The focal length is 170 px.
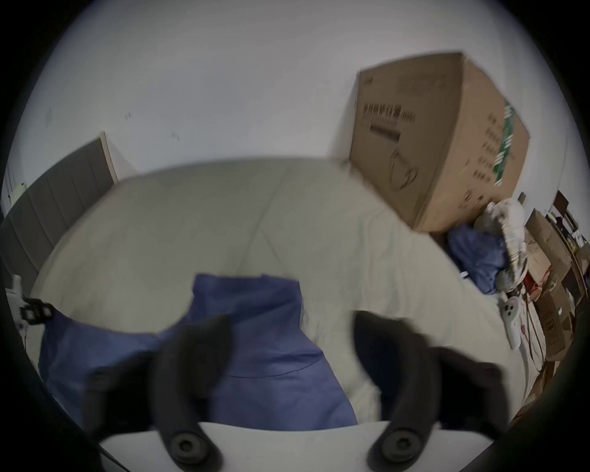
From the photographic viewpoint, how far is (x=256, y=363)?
16.2cm

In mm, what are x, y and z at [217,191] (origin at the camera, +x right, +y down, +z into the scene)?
(-245, -143, 508)

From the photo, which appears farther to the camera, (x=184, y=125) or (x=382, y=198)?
(x=184, y=125)

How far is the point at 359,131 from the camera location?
0.679 m

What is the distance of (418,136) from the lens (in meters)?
0.332

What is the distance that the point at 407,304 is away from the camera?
241mm

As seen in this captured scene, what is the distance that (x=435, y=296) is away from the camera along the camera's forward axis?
0.812ft

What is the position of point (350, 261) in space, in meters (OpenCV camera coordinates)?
(0.103, 0.045, 0.312)

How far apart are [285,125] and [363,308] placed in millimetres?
825

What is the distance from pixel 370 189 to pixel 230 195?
0.466 meters

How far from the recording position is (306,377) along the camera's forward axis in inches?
6.03

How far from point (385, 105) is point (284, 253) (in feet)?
1.983

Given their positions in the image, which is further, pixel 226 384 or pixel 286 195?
pixel 286 195

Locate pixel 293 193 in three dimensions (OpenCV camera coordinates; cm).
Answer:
(-0.4, -12.8, 50.2)

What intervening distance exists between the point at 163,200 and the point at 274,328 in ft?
1.817

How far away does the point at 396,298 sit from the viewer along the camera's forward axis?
0.251 meters

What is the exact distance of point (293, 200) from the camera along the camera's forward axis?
0.467 m

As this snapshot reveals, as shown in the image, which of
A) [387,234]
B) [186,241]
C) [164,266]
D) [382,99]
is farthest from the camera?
[382,99]

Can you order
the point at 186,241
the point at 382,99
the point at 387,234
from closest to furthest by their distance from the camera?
1. the point at 186,241
2. the point at 387,234
3. the point at 382,99

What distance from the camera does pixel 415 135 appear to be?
0.343 metres

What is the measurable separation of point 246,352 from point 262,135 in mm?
866

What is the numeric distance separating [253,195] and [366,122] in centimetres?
56.9
